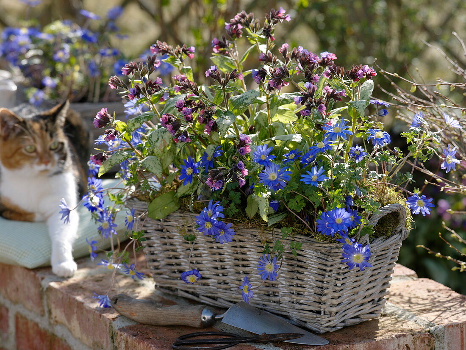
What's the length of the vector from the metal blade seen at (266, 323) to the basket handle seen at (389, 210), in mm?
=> The direct distance between the metal blade seen at (266, 323) and the basket handle seen at (389, 210) works out to 211 mm.
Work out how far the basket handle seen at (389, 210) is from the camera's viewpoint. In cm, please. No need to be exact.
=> The basket handle seen at (389, 210) lies at roughly 90 cm from the camera.
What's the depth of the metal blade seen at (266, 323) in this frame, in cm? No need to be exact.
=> The z-distance from the camera to the metal blade seen at (266, 323) is 93 cm.
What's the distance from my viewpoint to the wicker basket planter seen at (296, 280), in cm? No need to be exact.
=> The wicker basket planter seen at (296, 280) is at a depth of 93 cm.
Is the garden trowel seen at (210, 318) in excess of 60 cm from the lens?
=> yes
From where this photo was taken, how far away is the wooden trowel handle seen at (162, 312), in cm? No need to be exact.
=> Measured from the camera, the wooden trowel handle seen at (162, 312) is 98 cm away.
